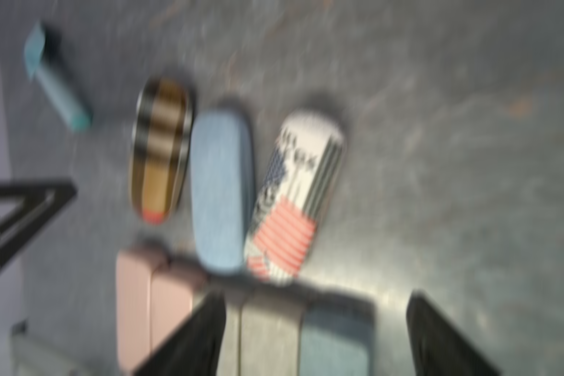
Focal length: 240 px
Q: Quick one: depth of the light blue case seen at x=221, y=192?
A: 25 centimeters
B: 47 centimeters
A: A
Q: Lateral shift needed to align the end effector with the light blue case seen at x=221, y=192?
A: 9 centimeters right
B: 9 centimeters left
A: B
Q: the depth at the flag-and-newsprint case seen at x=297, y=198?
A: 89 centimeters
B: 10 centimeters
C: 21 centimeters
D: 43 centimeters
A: C
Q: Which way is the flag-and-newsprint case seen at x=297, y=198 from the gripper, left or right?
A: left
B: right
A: A
